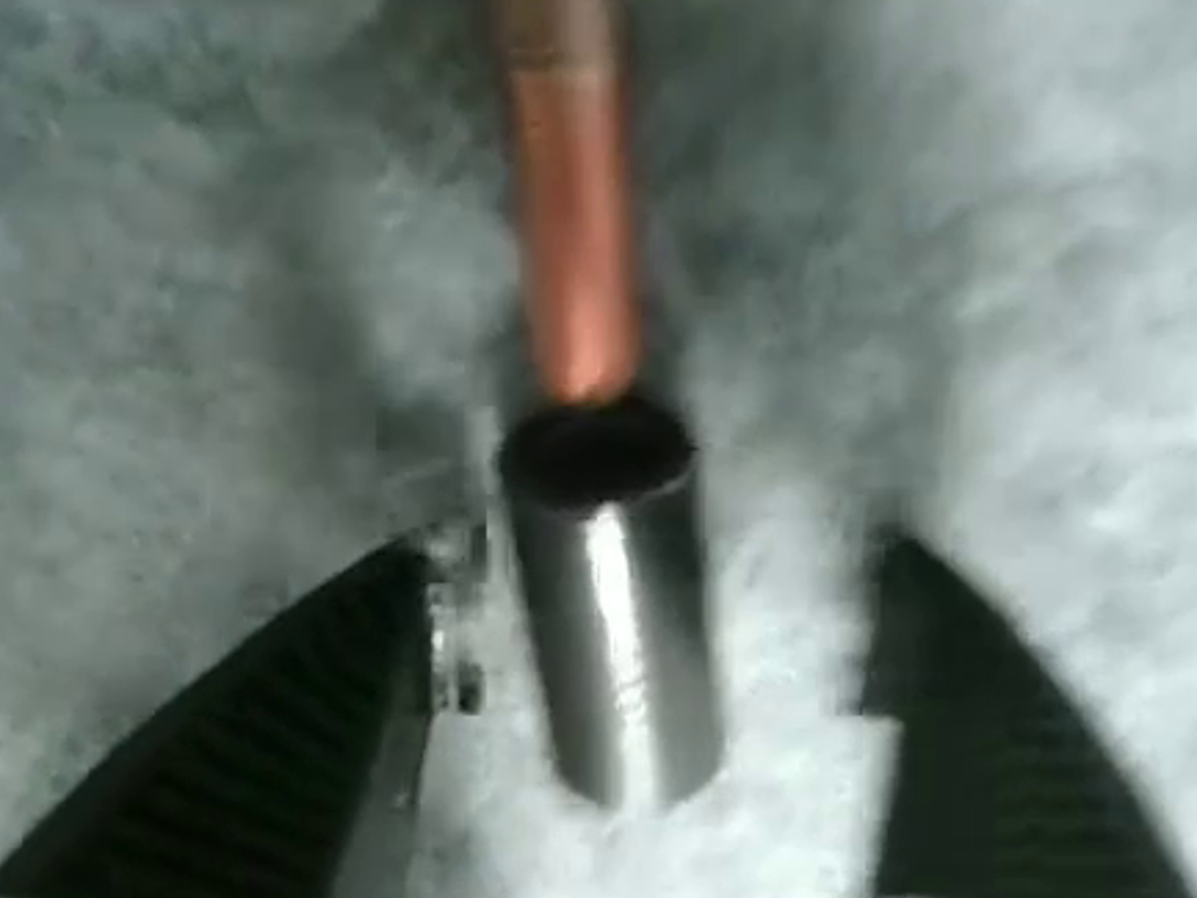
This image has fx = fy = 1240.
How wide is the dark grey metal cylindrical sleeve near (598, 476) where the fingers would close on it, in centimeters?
Around 1.7 cm.

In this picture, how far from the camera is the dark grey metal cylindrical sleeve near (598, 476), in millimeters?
Around 107 mm.

